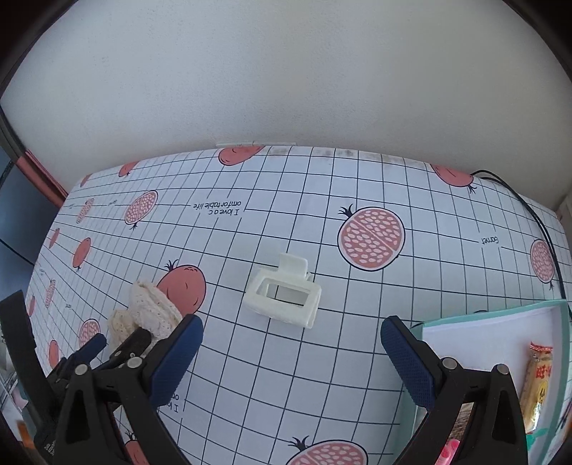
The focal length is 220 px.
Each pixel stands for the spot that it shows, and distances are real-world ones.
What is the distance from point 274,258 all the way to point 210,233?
8.1 centimetres

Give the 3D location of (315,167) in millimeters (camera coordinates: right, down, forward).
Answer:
(31, -98, 244)

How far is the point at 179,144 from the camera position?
39.9cm

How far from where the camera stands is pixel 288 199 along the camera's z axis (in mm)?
230

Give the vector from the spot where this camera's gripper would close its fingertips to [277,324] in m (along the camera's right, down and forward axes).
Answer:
(-0.010, 0.024, 0.044)

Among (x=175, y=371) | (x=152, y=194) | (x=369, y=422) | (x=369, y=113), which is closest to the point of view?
(x=175, y=371)

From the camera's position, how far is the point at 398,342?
0.084 meters

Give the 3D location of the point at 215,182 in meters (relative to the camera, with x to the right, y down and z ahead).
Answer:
(-0.095, -0.089, 0.266)

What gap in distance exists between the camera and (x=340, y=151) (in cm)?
25.0

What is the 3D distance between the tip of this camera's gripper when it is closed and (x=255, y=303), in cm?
3.4

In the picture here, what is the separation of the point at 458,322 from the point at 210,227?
25.6 cm

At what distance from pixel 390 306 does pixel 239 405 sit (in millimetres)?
149

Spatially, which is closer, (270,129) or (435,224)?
(435,224)

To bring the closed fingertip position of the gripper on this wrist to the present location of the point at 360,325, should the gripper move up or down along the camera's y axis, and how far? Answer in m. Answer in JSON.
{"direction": "down", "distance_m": 0.022}

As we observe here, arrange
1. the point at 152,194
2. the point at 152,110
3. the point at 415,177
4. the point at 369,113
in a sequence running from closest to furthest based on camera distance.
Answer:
the point at 415,177 < the point at 369,113 < the point at 152,194 < the point at 152,110

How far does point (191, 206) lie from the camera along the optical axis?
254 mm

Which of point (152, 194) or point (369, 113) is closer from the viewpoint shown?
point (369, 113)

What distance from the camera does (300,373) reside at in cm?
15.2

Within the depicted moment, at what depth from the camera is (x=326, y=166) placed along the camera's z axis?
0.794 feet

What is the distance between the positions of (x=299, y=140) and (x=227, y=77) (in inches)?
6.50

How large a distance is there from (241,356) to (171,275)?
11.7 centimetres

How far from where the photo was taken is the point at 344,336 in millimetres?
159

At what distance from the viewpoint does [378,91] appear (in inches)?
8.83

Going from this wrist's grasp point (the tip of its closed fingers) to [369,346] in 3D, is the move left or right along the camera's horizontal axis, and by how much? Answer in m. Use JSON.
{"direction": "right", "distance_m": 0.062}

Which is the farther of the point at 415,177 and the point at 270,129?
the point at 270,129

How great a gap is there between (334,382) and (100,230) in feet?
1.388

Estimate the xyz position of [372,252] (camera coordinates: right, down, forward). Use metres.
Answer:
(0.075, 0.001, 0.186)
